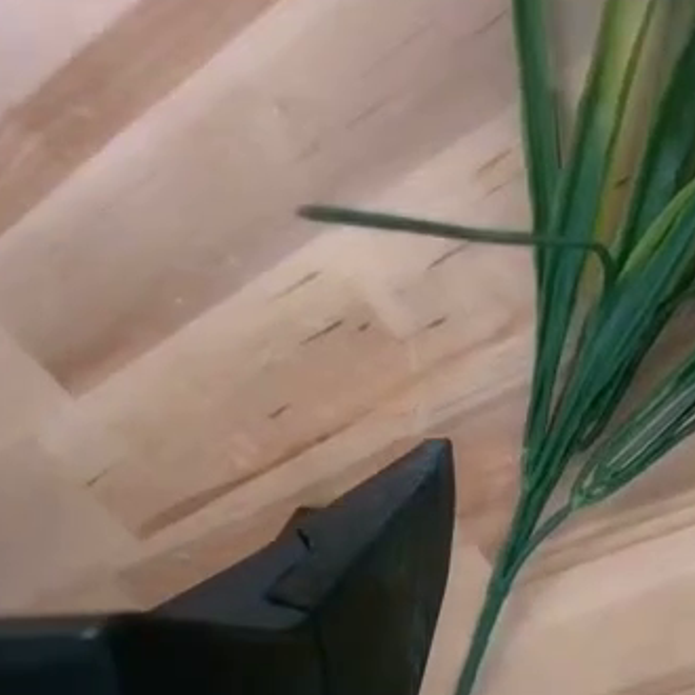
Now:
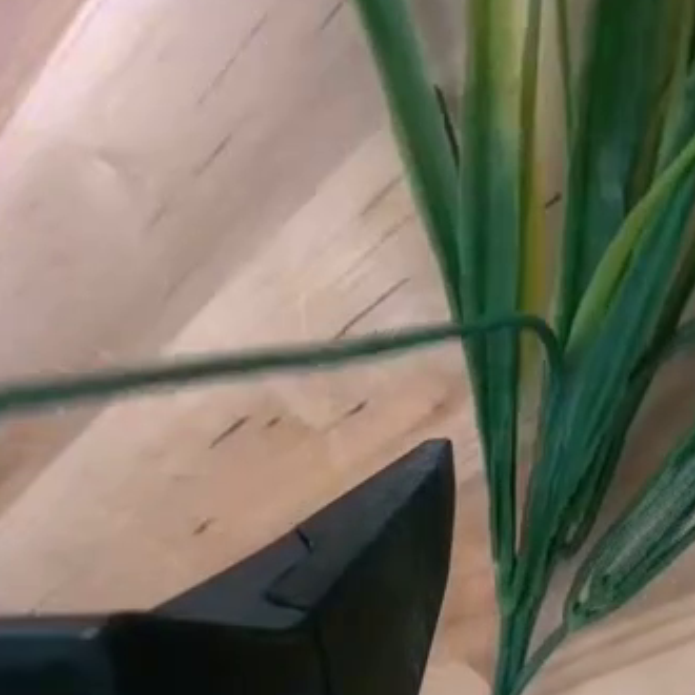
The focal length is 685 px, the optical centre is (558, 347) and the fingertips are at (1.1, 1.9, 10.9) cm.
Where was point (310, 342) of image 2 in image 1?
[408, 268]
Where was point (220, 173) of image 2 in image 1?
[365, 129]
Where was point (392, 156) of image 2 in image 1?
[513, 132]
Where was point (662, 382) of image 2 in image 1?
[678, 323]
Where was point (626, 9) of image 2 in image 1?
out of view
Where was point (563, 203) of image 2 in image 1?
[632, 180]
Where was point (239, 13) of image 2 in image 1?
[408, 18]
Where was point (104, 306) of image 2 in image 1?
[241, 218]
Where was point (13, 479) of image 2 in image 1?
[116, 357]
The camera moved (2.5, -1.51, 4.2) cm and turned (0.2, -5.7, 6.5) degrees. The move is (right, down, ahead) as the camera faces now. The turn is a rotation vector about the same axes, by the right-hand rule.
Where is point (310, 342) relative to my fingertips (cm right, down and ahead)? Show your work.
Same point in image 1: (408, 268)
Lens distortion: small
Without the rotation = (408, 268) rotated by (-0.2, 5.7, -6.5) degrees = (470, 285)
Parallax in x = 470 − 310 = 160 px
Pixels from centre = 470 − 558 = -88 px
Depth = (focal length × move right − pixels from centre × move ahead) / parallax = (685 × 2.5 − (-88) × 4.2) / 160 = (1712.5 − (-369.6)) / 160 = 2082.1 / 160 = 13.0 cm
Right of the camera = (x − centre x) × depth / focal length = (310 − 558) × 13.0 / 685 = -4.7 cm
Down from the camera = (y − centre y) × depth / focal length = (342 − 347) × 13.0 / 685 = -0.1 cm
Offset = (right, down, depth) − fingertips = (-4.7, -0.1, 13.0) − (1.1, 1.9, 10.9) = (-5.8, -2.0, 2.1) cm
Between the fingers? no
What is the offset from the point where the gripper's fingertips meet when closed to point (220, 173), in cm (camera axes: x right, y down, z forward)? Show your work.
Same point in image 1: (365, 129)
Lens distortion: small
Without the rotation = (365, 129) rotated by (-0.2, 5.7, -6.5) degrees = (414, 156)
Parallax in x = 414 − 220 = 194 px
Pixels from centre = 414 − 558 = -144 px
Depth = (focal length × move right − pixels from centre × move ahead) / parallax = (685 × 2.5 − (-144) × 4.2) / 194 = (1712.5 − (-604.8)) / 194 = 2317.3 / 194 = 11.9 cm
Right of the camera = (x − centre x) × depth / focal length = (220 − 558) × 11.9 / 685 = -5.9 cm
Down from the camera = (y − centre y) × depth / focal length = (173 − 347) × 11.9 / 685 = -3.0 cm
Offset = (right, down, depth) − fingertips = (-5.9, -3.0, 11.9) − (1.1, 1.9, 10.9) = (-7.0, -4.9, 1.0) cm
Between the fingers? no
